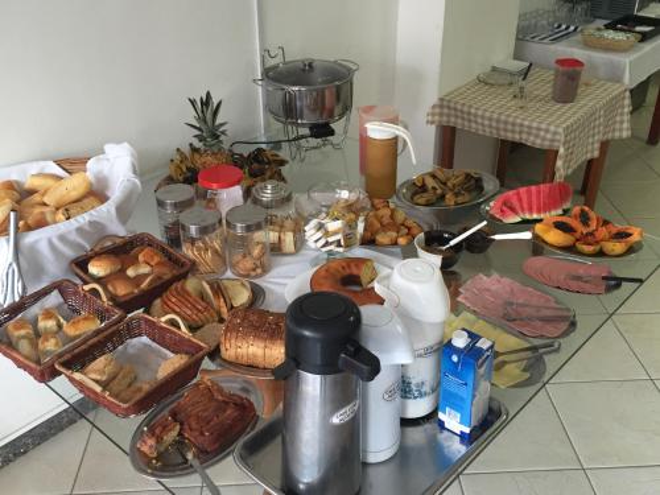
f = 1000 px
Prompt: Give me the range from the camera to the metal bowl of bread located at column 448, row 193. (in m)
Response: Roughly 2.51 meters

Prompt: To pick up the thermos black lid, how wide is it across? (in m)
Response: Roughly 0.16 meters

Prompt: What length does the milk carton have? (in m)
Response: Roughly 0.18 meters

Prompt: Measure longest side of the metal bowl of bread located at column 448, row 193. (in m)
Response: Roughly 0.26 meters

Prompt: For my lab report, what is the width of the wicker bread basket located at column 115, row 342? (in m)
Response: Roughly 0.18 meters

